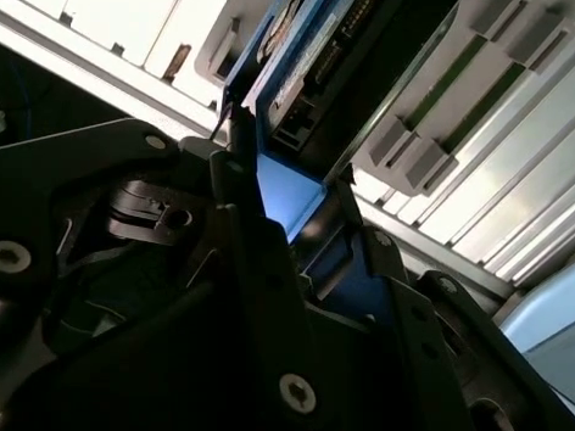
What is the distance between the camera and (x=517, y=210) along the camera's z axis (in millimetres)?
423

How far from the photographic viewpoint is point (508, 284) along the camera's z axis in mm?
470

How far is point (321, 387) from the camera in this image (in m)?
0.068

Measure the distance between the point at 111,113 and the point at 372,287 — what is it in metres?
1.219

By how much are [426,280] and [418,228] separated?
31.3cm

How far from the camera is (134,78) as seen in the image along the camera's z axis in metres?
0.340

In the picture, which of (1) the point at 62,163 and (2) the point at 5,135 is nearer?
(1) the point at 62,163

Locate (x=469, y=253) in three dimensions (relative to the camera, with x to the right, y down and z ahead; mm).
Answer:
(161, 34, 446)

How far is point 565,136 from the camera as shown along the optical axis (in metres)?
0.390

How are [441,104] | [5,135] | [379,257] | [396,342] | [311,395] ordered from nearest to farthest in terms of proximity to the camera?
[311,395], [396,342], [379,257], [441,104], [5,135]

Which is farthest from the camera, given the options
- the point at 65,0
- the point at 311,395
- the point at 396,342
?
the point at 65,0

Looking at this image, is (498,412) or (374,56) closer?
(498,412)

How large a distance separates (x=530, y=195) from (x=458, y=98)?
119mm

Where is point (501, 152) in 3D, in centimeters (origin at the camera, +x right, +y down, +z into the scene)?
(16.8, -5.0, 39.3)

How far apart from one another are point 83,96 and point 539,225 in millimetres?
1082

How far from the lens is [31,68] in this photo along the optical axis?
111.8cm

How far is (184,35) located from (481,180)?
261 millimetres

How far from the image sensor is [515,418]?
98 millimetres

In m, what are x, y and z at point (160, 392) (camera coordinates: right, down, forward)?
(-0.017, 0.024, 0.064)

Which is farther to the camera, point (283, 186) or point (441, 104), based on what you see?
point (441, 104)

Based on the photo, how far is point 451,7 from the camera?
12.2 cm

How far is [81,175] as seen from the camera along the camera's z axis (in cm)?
8.5

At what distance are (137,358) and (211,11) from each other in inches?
11.87
